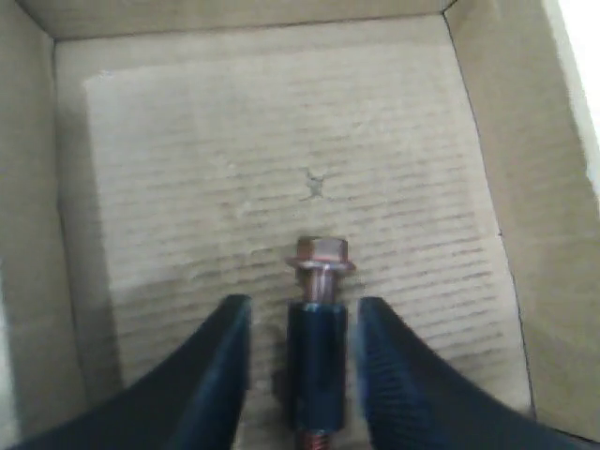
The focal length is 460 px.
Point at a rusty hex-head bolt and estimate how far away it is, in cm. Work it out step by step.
Location: (322, 262)
Opposite edges: (321, 237), (321, 302)
Apparent size = 302 - 237 = 65 px
Actual size ~ 1.9 cm
Depth = focal length * actual size / apparent size = 460 * 1.9 / 65 = 13.4 cm
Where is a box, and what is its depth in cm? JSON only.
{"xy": [182, 136], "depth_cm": 14.8}
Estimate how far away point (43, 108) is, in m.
0.131
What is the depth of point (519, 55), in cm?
14.8
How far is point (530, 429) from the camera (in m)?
0.066
